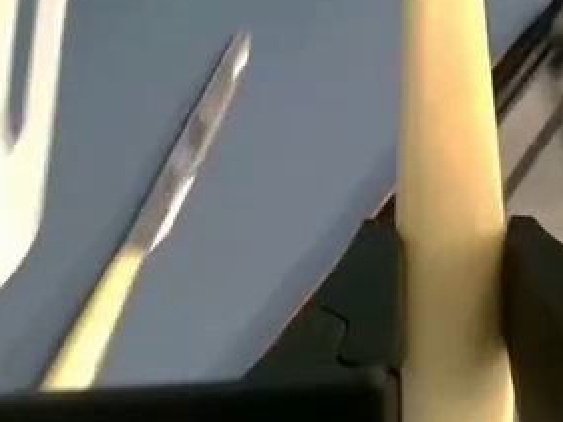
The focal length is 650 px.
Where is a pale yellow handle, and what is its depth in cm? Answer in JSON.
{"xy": [456, 383], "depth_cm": 9.3}
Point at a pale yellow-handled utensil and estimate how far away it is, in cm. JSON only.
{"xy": [82, 353], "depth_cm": 27.2}
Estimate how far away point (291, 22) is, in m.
0.319
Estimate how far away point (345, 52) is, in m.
0.347
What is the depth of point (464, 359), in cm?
9.4
